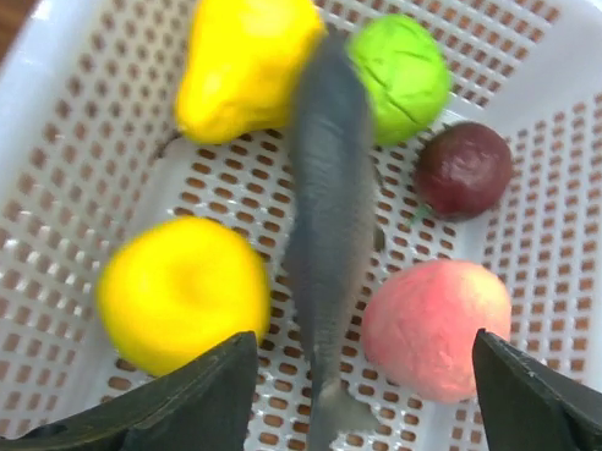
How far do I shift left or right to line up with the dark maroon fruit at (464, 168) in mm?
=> right 56 mm
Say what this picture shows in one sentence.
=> A gripper's view looking down into a white perforated basket holding several colorful fruits and a grey, fish-shaped object.
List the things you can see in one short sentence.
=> There are two yellow fruits, a green fruit, a dark maroon fruit, a pink peach-like fruit and a long grey fish-shaped object in a white basket, with black gripper fingers at the bottom edge.
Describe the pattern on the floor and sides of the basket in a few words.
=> Rows of small holes.
